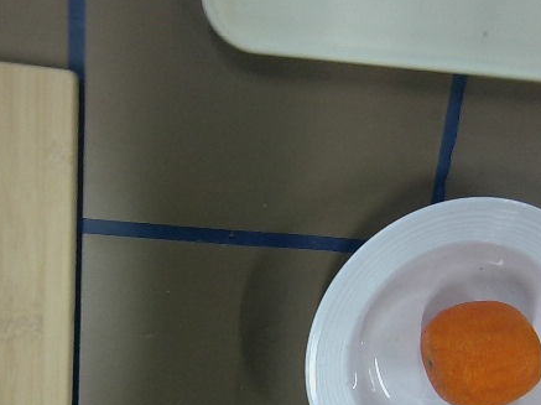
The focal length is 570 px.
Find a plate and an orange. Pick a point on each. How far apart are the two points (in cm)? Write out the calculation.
Plate: at (456, 252), depth ≈ 38.0 cm
Orange: at (480, 351), depth ≈ 35.8 cm
Difference across the image ≈ 6.3 cm
Depth difference = 38.0 − 35.8 = 2.2 cm
Straight-line distance = √(difference across the image² + depth difference²) = √(6.3² + 2.2²) = 6.7 cm
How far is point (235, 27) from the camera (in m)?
0.34
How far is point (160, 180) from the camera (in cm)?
36.8
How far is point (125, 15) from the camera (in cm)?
34.0
